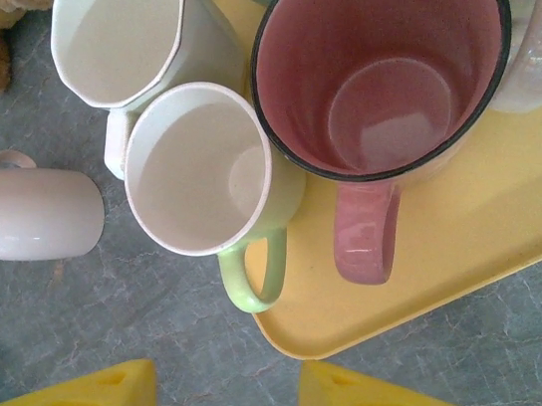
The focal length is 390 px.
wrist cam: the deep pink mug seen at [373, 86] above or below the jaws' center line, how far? 0.050 meters up
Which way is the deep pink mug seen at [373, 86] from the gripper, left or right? right
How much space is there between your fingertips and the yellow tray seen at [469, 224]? 0.196 meters
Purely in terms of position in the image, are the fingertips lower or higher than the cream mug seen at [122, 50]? lower
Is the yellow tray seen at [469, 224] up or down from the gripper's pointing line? down
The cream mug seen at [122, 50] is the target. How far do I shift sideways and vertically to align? 0.060 meters left, 0.069 meters up
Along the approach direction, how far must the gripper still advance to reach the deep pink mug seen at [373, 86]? 0.174 meters
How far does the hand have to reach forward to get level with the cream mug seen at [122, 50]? 0.175 meters
